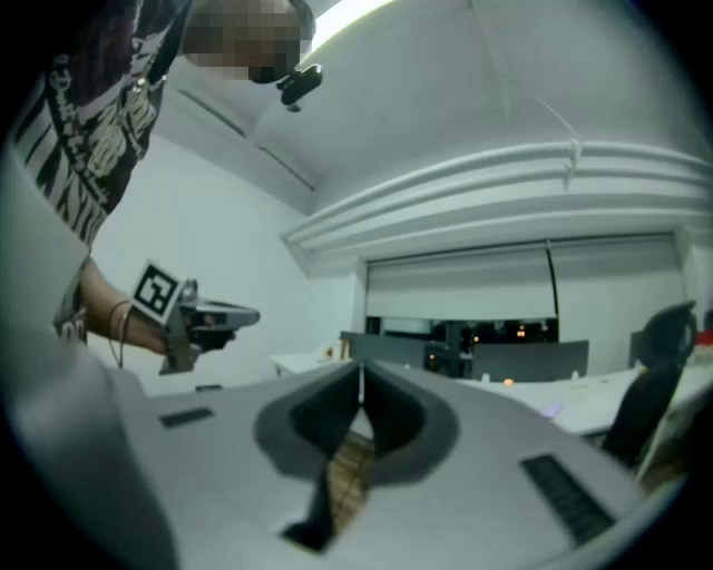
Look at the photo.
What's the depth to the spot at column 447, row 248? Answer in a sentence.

The spot at column 447, row 248 lies at roughly 1.36 m from the camera.

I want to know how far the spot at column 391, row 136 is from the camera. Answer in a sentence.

The distance from the camera to the spot at column 391, row 136 is 1.65 m.

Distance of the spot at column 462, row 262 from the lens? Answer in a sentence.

The depth of the spot at column 462, row 262 is 1.33 m.

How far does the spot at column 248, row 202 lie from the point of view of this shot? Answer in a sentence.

In this image, the depth of the spot at column 248, row 202 is roughly 1.58 m.

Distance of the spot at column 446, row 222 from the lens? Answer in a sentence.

From the lens, the spot at column 446, row 222 is about 1.28 m away.

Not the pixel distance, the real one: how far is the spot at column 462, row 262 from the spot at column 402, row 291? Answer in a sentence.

A straight line from the spot at column 462, row 262 to the spot at column 402, row 291 would be 0.61 m long.

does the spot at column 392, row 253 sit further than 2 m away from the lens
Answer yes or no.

no

